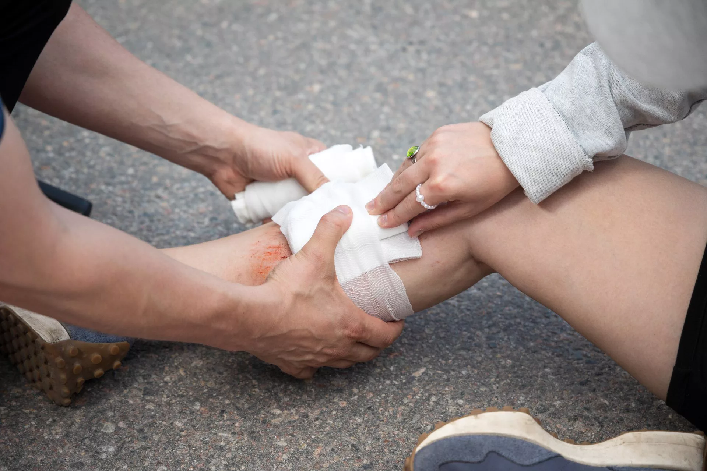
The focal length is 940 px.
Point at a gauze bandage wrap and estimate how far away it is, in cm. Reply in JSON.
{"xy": [357, 244], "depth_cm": 96.5}
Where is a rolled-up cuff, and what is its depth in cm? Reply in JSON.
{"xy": [535, 143], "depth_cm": 89.8}
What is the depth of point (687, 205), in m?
0.914
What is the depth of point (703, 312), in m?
0.857
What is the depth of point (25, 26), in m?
0.899
